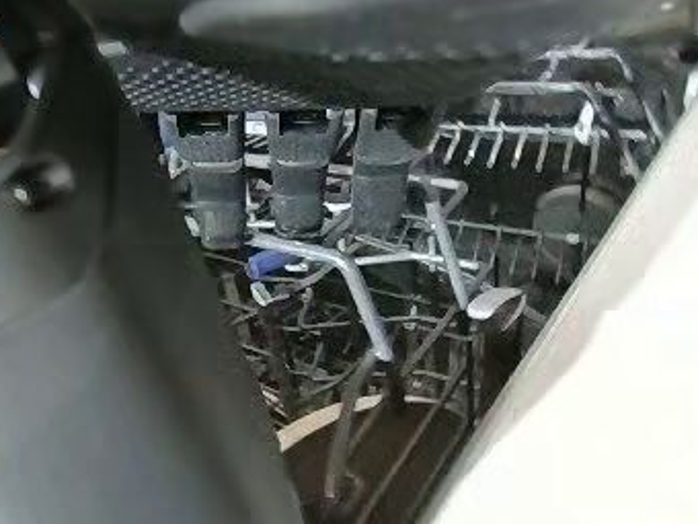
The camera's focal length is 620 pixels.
Query: distance camera the surface at (x=50, y=114)
Result: 0.051 meters
Query: Check whether the distance from the camera to the surface at (x=23, y=475) is below 0.03 meters.
Result: no
Query: Estimate the camera's range to the surface at (x=89, y=522).
Result: 0.062 meters
Query: Let me know the depth of the surface at (x=196, y=448).
Result: 0.066 meters
Query: How far from the camera would you say the surface at (x=56, y=496) is?
Result: 0.059 meters
